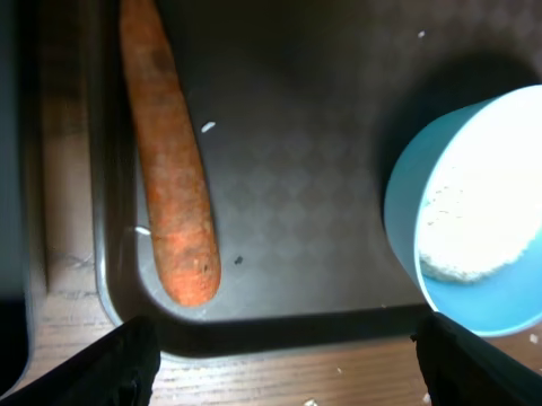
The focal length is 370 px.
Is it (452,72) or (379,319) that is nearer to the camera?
(452,72)

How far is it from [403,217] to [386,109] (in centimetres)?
5.6

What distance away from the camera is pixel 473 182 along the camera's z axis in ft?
0.636

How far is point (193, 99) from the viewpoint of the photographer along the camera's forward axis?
0.523 feet

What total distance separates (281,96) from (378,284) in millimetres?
119

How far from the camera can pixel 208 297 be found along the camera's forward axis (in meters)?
0.159

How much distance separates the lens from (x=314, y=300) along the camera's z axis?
200mm

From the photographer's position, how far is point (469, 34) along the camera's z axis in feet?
0.606

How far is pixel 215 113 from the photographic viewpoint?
0.535 ft

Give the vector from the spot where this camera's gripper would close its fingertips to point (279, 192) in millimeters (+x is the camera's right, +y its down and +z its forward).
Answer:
(1, -39, 85)

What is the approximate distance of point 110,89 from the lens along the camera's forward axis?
0.149m

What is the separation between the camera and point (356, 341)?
0.655 ft

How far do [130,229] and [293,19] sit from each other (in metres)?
0.118

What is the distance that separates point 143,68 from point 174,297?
9.2cm

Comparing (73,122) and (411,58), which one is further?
(411,58)

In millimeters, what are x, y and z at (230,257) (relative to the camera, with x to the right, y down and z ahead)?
(-20, 27, 182)

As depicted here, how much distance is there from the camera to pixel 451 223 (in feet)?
0.645

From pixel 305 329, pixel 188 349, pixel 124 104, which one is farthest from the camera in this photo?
pixel 305 329

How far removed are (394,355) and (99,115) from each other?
0.702 feet

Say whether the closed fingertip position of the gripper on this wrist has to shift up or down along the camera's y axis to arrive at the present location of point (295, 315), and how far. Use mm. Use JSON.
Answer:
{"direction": "down", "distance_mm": 27}

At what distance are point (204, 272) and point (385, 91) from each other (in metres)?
0.123

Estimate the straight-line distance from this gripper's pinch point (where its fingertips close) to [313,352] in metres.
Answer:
0.111

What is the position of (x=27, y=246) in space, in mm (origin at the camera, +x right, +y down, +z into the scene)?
(-103, 18, 157)

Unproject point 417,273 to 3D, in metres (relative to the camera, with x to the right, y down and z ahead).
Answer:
(0.063, 0.030, 0.155)

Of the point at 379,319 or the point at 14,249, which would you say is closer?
the point at 14,249

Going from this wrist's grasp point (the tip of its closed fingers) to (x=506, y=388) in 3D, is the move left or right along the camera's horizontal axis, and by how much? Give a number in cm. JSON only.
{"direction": "right", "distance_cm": 3.3}

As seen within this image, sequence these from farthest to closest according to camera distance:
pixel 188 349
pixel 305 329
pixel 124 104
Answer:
pixel 305 329
pixel 188 349
pixel 124 104
